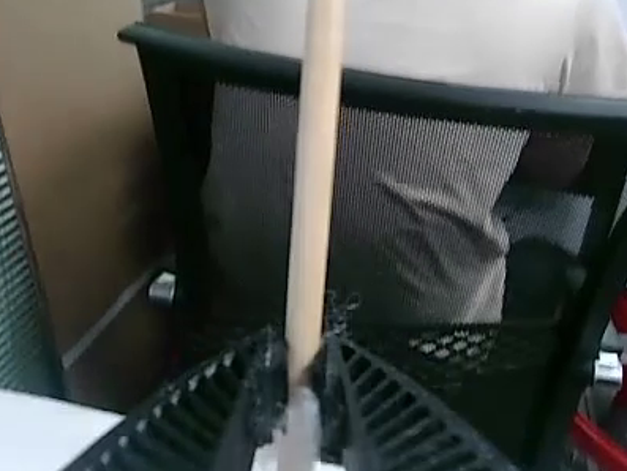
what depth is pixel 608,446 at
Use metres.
1.23m.
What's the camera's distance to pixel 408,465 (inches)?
4in.
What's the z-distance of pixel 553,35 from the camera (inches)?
25in.
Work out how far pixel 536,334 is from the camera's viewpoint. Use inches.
26in.
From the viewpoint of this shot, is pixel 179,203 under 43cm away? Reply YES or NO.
NO.
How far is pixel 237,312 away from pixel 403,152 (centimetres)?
26cm.
